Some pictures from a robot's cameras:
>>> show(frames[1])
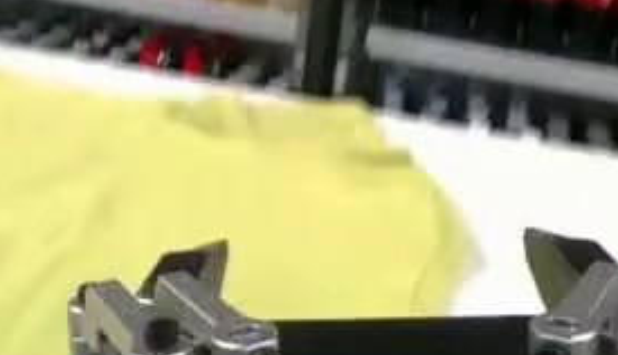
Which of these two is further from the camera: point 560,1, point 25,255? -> Point 560,1
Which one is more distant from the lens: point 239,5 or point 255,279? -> Point 239,5
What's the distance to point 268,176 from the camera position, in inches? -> 16.5 inches
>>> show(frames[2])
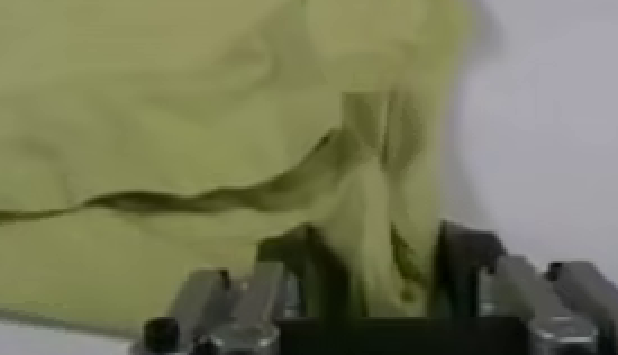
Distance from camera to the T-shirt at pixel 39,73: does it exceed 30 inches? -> No
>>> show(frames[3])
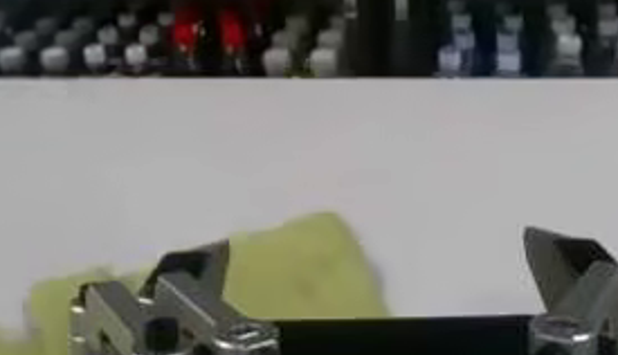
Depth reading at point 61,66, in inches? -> 46.1 inches
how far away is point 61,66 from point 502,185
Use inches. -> 36.5 inches
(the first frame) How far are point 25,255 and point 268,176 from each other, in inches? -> 5.1 inches
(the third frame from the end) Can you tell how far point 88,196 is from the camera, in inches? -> 15.6 inches
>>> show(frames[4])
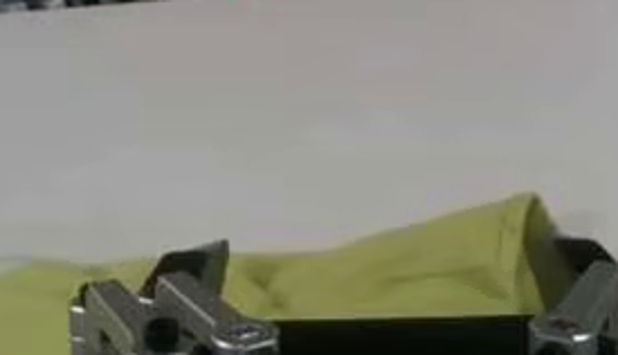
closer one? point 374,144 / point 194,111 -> Point 374,144
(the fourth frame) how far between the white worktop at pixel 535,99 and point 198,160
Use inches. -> 8.3 inches
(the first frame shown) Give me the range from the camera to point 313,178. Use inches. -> 16.5 inches
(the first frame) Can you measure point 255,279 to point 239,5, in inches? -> 24.2 inches
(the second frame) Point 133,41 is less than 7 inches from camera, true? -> No
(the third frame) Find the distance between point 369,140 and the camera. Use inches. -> 17.8 inches
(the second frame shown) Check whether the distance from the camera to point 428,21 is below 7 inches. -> No
